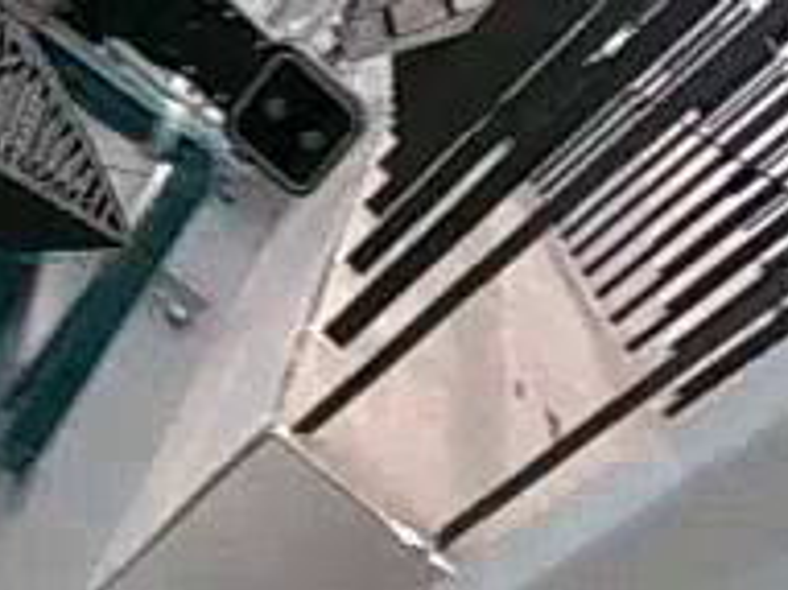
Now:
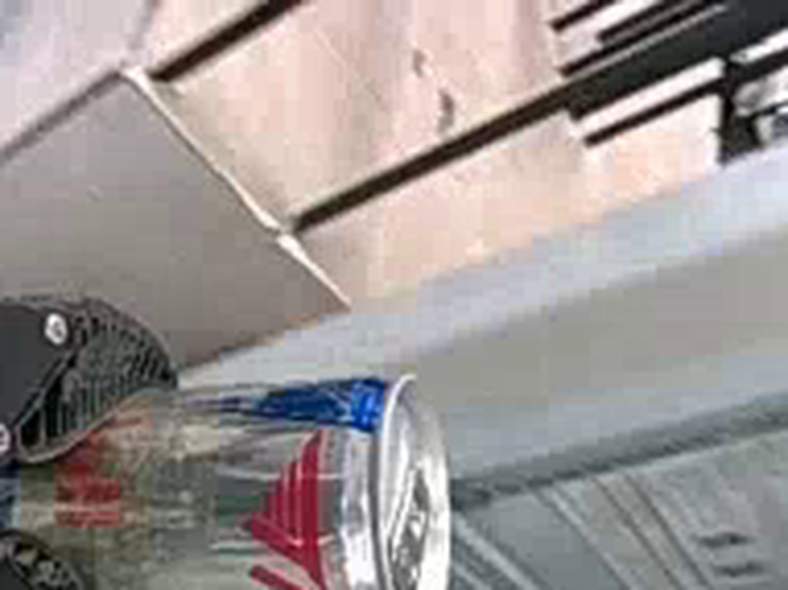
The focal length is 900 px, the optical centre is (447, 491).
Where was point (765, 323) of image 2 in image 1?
out of view
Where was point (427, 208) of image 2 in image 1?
[557, 510]
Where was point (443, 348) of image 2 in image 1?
[701, 478]
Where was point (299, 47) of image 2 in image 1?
[414, 390]
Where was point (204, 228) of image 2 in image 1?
[353, 559]
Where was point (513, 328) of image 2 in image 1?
[780, 432]
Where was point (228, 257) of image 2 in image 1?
[380, 583]
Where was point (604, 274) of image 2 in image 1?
out of view
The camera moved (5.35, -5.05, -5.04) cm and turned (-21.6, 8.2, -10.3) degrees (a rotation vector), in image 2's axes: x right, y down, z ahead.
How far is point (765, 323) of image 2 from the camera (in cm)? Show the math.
Match in image 1: out of view, so can't triangulate
Depth ≈ 30.6 cm
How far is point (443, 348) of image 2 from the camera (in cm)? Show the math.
Match in image 1: (701, 478)
Lens distortion: small
Corrected for the turn = (701, 478) rotated by (21.6, -8.2, 10.3) degrees = (608, 165)
Shift in y = 165 − 348 = -183 px
Pixels from centre = 165 − 491 = -326 px
Depth = (focal length × move down − pixels from centre × move ahead) ÷ shift = (900 × (-5.05) − (-326) × (-5.04)) ÷ (-183) = (-4545 − 1643.04) ÷ (-183) = -6188.04 ÷ (-183) = 33.8 cm
